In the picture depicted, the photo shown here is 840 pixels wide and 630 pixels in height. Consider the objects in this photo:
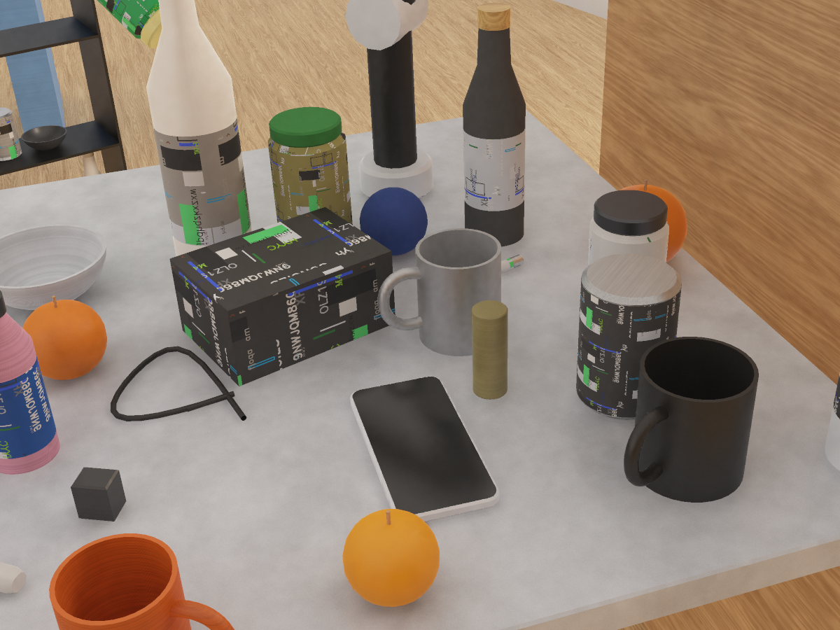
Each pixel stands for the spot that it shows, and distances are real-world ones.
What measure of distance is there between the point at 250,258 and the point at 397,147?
0.29 m

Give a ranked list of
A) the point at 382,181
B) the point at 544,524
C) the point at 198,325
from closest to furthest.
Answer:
the point at 544,524 → the point at 198,325 → the point at 382,181

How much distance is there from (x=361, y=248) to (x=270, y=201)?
0.952ft

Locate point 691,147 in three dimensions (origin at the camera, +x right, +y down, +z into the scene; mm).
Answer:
(311, -192, 1257)

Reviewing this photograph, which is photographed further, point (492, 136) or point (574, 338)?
point (492, 136)

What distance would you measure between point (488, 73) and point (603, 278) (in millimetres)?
289

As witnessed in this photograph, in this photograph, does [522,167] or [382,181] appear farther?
[382,181]

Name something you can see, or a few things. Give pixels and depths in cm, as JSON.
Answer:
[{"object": "box", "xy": [281, 293], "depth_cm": 89.0}, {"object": "cylinder", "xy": [489, 349], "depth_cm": 85.1}]

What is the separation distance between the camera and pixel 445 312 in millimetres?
910

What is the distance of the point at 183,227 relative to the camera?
1.03m

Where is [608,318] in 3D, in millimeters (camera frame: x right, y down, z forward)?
(138, 3, 802)

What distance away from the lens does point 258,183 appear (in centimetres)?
124.2

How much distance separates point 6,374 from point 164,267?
12.70 inches

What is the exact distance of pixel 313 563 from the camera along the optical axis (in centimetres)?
72.9

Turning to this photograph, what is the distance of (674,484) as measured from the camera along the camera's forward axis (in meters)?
0.76

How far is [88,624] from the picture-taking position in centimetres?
58.7

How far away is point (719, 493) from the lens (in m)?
0.77

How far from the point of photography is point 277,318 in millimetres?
898
